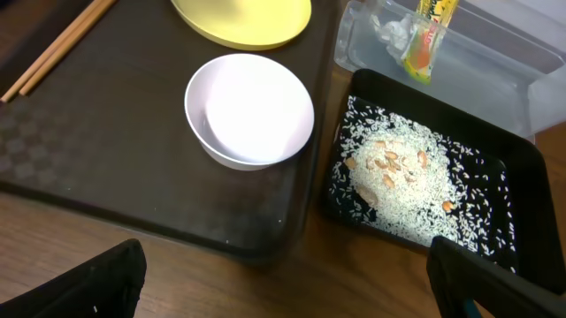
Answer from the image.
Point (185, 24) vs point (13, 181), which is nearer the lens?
point (13, 181)
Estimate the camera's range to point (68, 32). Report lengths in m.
0.29
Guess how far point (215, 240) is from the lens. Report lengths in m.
0.25
